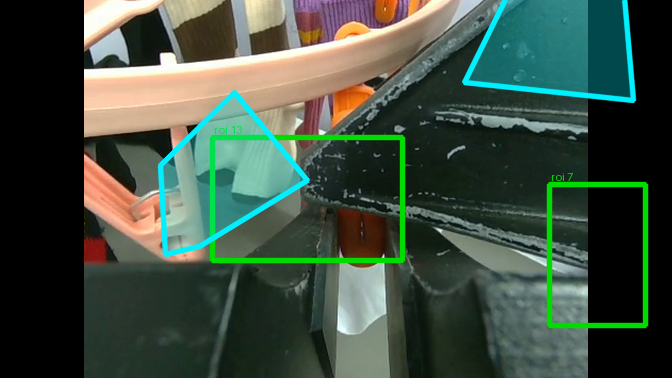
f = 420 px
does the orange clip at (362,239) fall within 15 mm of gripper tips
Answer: no
